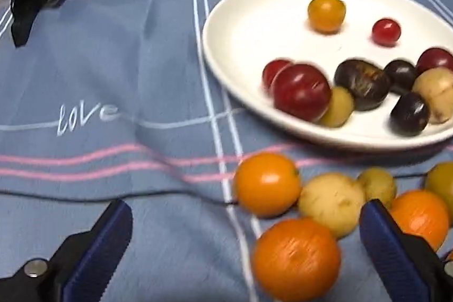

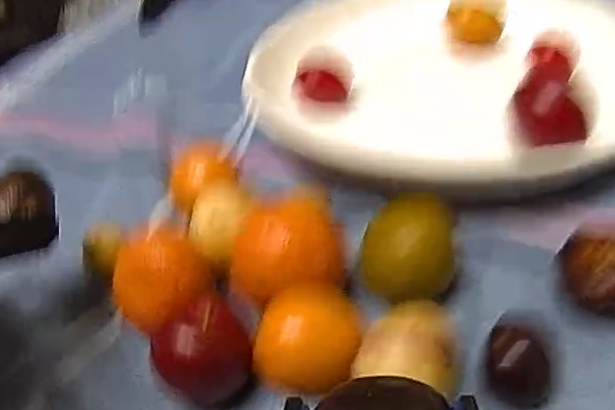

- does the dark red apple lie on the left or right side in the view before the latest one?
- right
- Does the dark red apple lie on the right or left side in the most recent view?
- left
